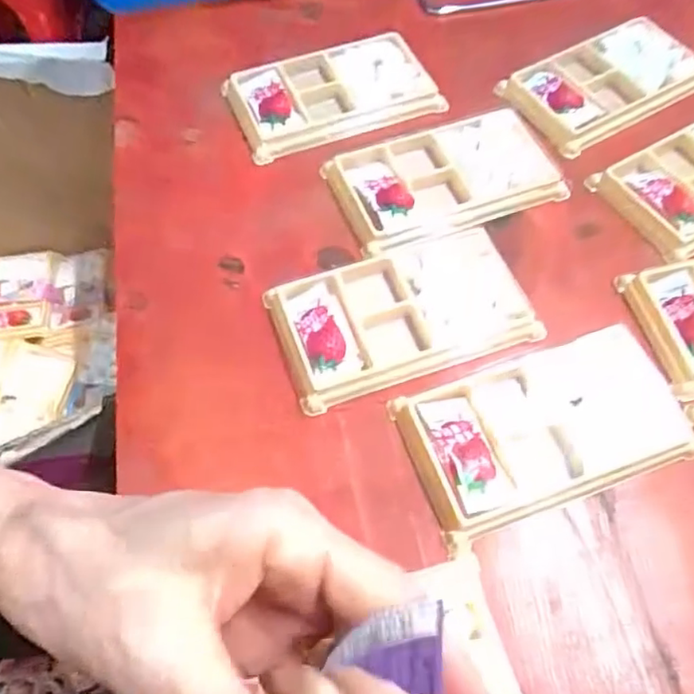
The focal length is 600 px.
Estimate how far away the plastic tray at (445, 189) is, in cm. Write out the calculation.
Edge pixels: (339, 208), (545, 151)
True size ≈ 13.4 cm
Size in pixels = √((545 − 339)² + (208 − 151)²) = 214 px
Distance from the camera = focal length × true size / size in pixels = 600 × 13.4 / 214 = 37.6 cm
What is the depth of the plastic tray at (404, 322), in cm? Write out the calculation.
Edge pixels: (284, 358), (517, 281)
True size ≈ 13.4 cm
Size in pixels = √((517 − 284)² + (358 − 281)²) = 245 px
Distance from the camera = focal length × true size / size in pixels = 600 × 13.4 / 245 = 32.8 cm
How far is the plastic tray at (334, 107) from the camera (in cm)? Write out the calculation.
Edge pixels: (237, 122), (424, 68)
True size ≈ 13.3 cm
Size in pixels = √((424 − 237)² + (122 − 68)²) = 195 px
Distance from the camera = focal length × true size / size in pixels = 600 × 13.3 / 195 = 40.9 cm
